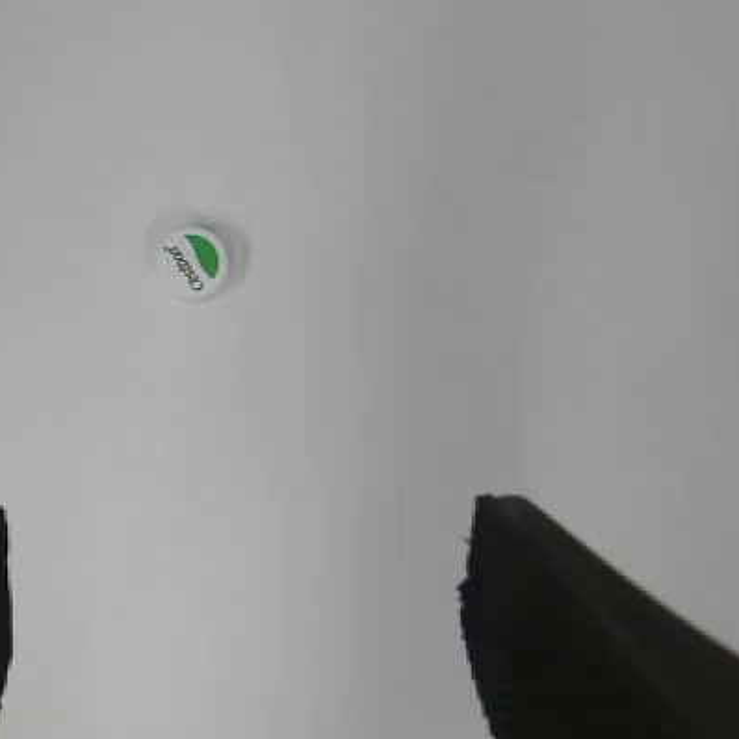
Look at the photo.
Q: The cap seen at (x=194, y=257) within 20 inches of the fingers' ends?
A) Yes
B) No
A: A
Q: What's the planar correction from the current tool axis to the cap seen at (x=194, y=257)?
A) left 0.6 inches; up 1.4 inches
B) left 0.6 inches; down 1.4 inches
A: B
